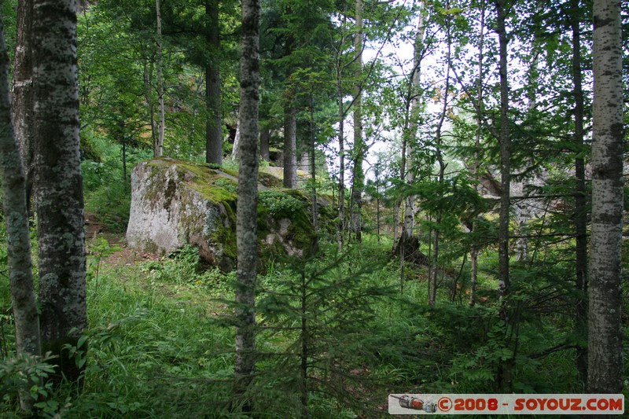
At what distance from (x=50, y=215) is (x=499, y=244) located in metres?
4.16

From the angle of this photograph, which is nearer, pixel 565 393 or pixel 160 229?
pixel 565 393

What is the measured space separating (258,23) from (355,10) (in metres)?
6.68

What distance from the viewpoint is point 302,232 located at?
8.45 metres

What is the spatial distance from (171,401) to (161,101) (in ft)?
30.4

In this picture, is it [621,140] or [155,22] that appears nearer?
[621,140]

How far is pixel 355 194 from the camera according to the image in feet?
29.4

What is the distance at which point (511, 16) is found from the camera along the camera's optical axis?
443 cm

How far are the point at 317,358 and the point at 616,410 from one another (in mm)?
2621

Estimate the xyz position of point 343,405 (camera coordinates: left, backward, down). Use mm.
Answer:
(-218, -2719, 1447)

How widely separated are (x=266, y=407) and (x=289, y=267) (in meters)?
0.95

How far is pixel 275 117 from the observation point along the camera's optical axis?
9.61m

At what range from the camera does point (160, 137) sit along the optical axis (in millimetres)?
10266

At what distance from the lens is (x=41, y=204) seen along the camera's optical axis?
8.95ft

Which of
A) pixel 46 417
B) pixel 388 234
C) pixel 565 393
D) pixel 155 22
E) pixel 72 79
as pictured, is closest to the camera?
pixel 46 417

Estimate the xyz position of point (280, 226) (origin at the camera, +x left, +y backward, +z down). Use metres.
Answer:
(0.77, -8.27, 0.37)

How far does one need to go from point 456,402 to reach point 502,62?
3.56m

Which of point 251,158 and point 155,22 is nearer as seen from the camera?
point 251,158

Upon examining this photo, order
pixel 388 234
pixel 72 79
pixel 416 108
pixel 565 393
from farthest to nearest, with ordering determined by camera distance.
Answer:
pixel 388 234 → pixel 416 108 → pixel 565 393 → pixel 72 79

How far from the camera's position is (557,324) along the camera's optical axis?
6309 millimetres

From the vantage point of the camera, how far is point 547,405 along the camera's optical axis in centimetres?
357

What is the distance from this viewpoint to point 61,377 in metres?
2.88

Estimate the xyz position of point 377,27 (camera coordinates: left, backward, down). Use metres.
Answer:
(-1.21, -7.13, -3.54)
